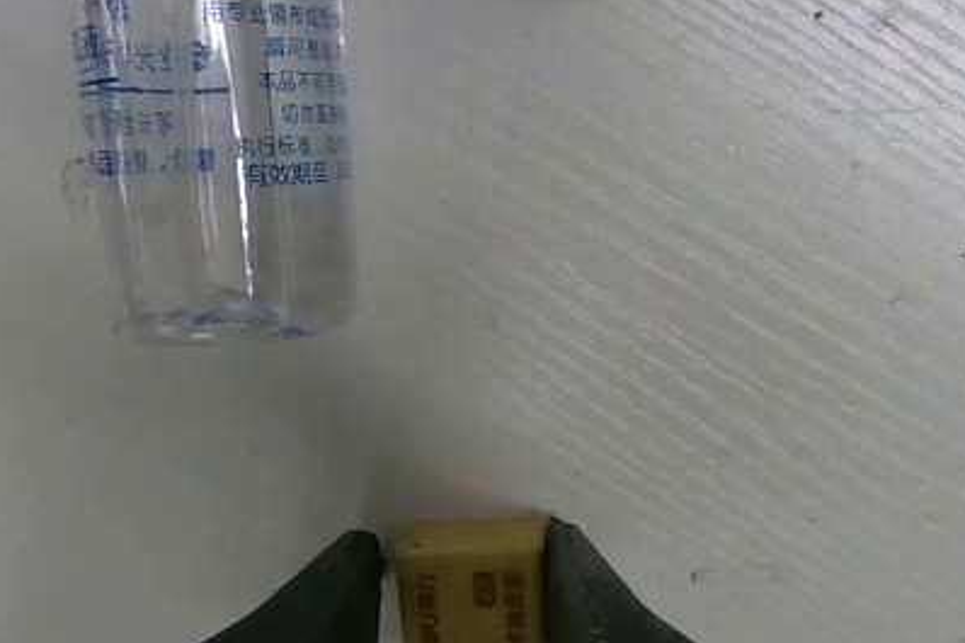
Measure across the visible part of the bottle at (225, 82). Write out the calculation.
Real size ≈ 3.7 cm
Edge pixels: (77, 92), (346, 75)
Size in pixels = sqrt((346 - 77)^2 + (92 - 75)^2) = 270 px
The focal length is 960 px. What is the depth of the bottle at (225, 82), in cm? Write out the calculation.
Depth = focal length * real size / size in pixels = 960 * 3.7 / 270 = 13.2 cm
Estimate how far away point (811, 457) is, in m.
0.145
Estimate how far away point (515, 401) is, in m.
0.144
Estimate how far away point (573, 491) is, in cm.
14.7
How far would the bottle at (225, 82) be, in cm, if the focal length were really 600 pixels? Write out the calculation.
Depth = focal length * real size / size in pixels = 600 * 3.7 / 270 = 8.2 cm
